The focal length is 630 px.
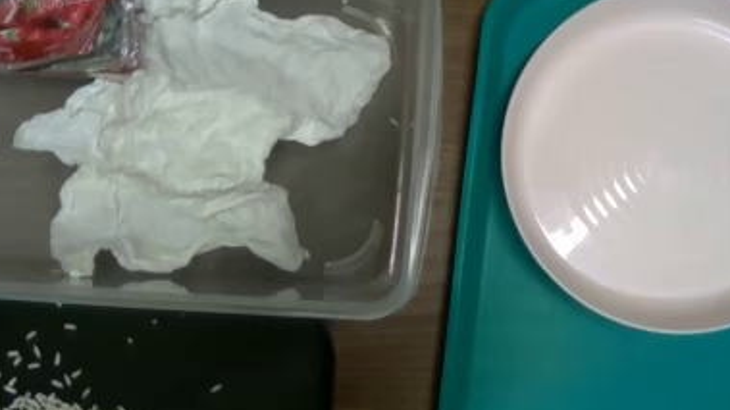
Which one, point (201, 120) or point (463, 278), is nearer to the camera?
point (201, 120)

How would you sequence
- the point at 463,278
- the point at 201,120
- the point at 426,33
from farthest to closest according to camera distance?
1. the point at 463,278
2. the point at 201,120
3. the point at 426,33

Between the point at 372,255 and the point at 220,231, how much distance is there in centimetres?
8.2

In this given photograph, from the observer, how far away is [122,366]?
0.35 meters

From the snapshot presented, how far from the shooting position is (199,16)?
348 mm

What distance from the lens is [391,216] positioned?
349mm

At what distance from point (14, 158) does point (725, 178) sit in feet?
1.30

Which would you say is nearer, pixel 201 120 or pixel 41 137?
pixel 201 120

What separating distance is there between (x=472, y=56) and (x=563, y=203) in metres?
0.10

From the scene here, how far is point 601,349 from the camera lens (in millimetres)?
335

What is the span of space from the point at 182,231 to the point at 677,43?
11.29 inches

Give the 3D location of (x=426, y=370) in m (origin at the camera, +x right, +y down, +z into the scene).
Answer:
(0.034, 0.092, 0.342)

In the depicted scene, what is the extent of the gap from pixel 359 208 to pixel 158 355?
5.43 inches

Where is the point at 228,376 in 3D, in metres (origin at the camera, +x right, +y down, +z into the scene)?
(-0.075, 0.095, 0.346)

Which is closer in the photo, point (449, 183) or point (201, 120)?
point (201, 120)

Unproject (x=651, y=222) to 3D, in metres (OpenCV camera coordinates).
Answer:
(0.159, 0.010, 0.338)

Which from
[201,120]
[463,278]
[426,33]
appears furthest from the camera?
[463,278]

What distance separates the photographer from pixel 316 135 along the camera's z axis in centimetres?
33.0

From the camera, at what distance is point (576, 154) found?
13.52 inches

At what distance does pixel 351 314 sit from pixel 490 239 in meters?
0.09

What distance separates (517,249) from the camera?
13.54 inches

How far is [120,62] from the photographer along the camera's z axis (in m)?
0.34

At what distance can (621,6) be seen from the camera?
13.20 inches
